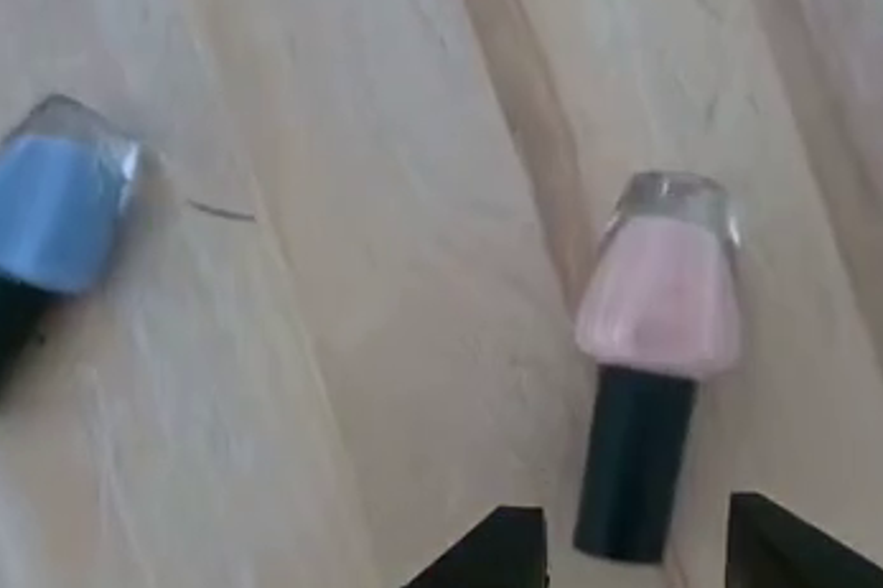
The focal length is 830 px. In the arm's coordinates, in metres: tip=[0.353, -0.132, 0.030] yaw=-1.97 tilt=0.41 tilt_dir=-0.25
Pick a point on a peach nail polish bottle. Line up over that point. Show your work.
Peach nail polish bottle: at (645, 367)
Going straight down, the gripper lands at: (629, 502)
Offset right in the picture ~ 0.003 m
Offset up in the picture ~ 0.022 m
Picture right, in the arm's axes = (cos(yaw), sin(yaw)) = (cos(-1.97), sin(-1.97)) = (-0.389, -0.921)
Picture up, in the arm's axes = (-sin(yaw), cos(yaw)) = (0.921, -0.389)
Move = offset right * picture right + offset up * picture up = 0.003 * (-0.389, -0.921) + 0.022 * (0.921, -0.389) = (0.019, -0.011) m
Goal = tip + move = (0.353, -0.132) + (0.019, -0.011) = (0.372, -0.143) m
Distance to move = sqrt(0.019**2 + (-0.011)**2) = 0.022 m
Lined up to begin with (within 0.02 m)? 0.022 >= 0.02, so no
